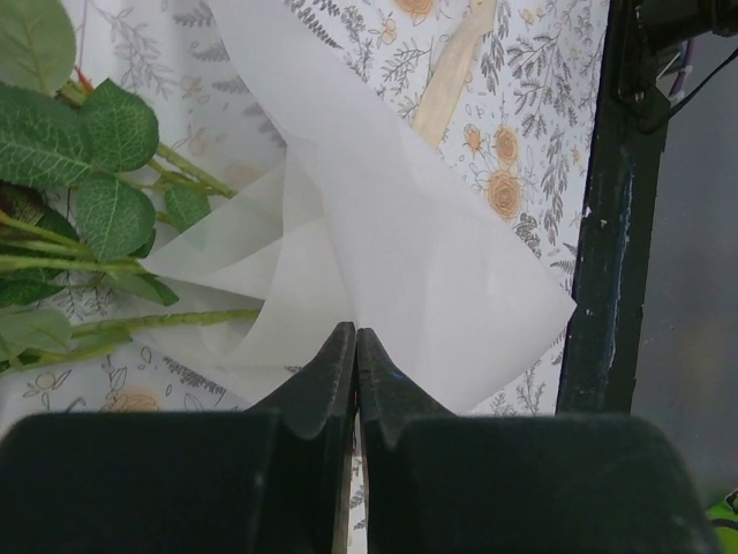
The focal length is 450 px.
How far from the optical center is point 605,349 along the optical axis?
45.4 centimetres

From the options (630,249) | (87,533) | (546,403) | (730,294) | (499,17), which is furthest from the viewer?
(730,294)

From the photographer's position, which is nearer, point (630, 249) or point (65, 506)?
point (65, 506)

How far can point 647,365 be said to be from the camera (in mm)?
498

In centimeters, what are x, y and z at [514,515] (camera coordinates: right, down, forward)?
(1.0, 1.5, 3.0)

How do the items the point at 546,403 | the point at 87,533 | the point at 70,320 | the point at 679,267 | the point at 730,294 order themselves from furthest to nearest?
the point at 730,294, the point at 679,267, the point at 546,403, the point at 70,320, the point at 87,533

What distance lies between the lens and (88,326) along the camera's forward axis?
201mm

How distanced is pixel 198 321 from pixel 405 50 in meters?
0.233

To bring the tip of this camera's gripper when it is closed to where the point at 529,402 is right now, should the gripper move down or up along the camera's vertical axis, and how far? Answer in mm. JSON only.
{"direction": "down", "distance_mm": 87}

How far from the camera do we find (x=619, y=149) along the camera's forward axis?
46.9 centimetres

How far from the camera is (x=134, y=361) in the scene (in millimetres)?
229

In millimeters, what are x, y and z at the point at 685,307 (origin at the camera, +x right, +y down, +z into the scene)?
(399, 32, 548)

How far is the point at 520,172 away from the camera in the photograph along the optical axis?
0.383 meters

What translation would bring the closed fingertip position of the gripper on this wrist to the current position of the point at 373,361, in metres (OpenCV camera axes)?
(0.004, 0.001, -0.042)

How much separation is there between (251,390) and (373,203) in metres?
0.117

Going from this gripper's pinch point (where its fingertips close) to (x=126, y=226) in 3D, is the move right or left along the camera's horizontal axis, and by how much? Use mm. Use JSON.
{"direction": "left", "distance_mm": 97}

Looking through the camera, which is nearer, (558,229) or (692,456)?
(558,229)

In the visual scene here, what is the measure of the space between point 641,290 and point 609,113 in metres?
0.191

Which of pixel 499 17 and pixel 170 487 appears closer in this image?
pixel 170 487

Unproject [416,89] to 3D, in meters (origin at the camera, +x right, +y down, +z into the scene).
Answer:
(0.041, -0.137, 0.323)

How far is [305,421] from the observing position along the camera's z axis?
7.2 centimetres

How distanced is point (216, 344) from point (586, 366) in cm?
36.1

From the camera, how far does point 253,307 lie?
0.804 ft

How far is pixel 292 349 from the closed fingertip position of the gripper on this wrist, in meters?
0.080

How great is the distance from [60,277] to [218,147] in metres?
0.104

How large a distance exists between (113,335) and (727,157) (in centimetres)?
75.7

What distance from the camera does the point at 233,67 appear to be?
0.835ft
